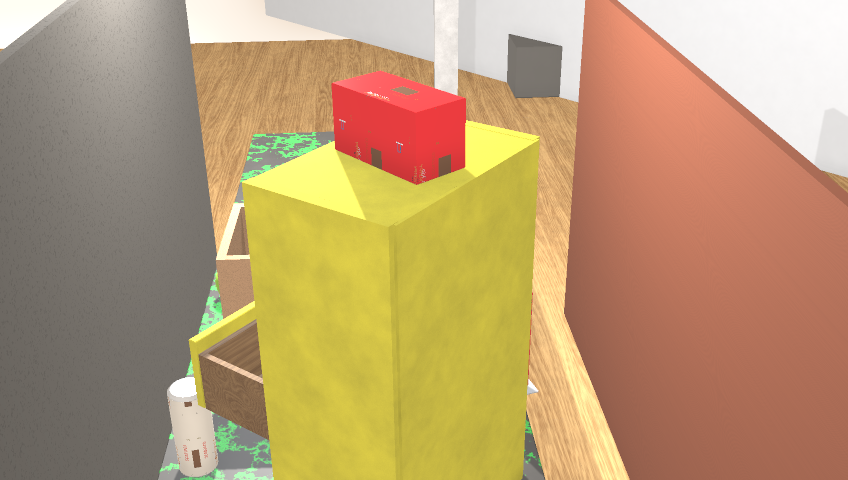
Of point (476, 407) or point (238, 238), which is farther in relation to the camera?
point (238, 238)

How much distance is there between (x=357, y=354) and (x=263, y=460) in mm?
440

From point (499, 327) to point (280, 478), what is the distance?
0.316 meters

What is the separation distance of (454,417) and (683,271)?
2.718 ft

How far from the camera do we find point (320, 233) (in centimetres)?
88.7

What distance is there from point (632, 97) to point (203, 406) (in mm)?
1219

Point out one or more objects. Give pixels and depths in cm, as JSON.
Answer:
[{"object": "can", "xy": [191, 430], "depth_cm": 121.4}]

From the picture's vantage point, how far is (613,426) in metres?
2.267

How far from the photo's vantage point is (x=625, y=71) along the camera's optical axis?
2040 millimetres

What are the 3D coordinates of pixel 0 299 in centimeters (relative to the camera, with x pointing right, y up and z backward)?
(-50.3, -7.1, -109.2)

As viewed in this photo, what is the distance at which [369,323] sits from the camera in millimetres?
894

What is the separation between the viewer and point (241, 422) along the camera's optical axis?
113.8 cm

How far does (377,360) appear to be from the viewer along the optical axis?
0.908 meters

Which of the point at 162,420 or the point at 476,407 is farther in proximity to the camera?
the point at 162,420

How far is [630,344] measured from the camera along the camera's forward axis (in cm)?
208.7

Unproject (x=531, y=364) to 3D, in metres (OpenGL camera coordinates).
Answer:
(0.300, -0.347, -2.562)

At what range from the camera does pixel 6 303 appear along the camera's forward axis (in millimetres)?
1109

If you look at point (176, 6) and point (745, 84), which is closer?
point (176, 6)
